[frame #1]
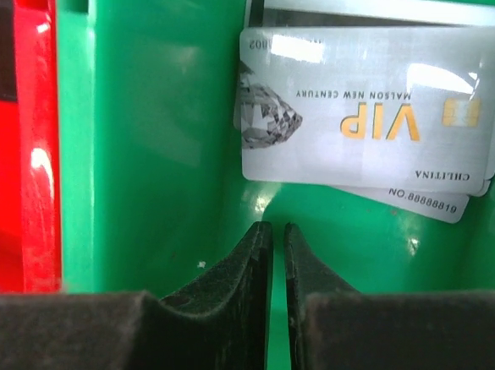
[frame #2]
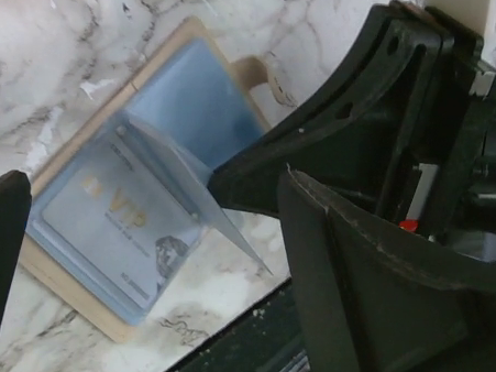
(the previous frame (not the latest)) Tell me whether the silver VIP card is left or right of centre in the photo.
right
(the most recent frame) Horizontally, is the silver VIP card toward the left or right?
left
